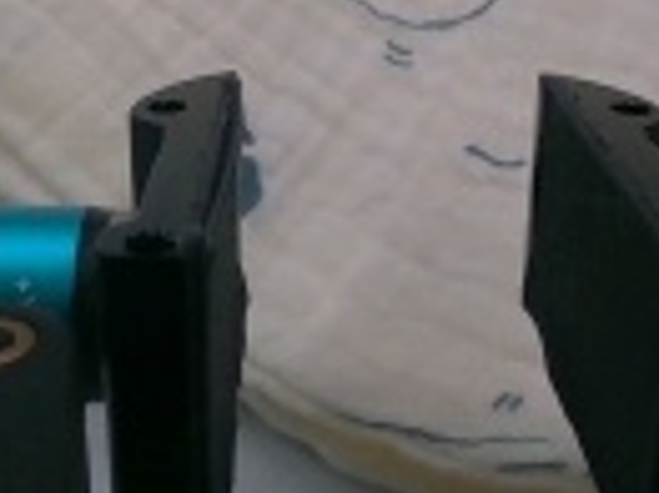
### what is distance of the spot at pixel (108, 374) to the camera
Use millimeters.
76 mm

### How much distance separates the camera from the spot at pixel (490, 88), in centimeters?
16.1 cm

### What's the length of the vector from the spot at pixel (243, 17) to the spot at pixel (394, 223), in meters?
0.037 m

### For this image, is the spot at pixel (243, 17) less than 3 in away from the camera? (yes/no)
No

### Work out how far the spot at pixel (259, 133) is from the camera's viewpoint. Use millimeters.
150 mm

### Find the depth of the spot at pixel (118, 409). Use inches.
3.0 in

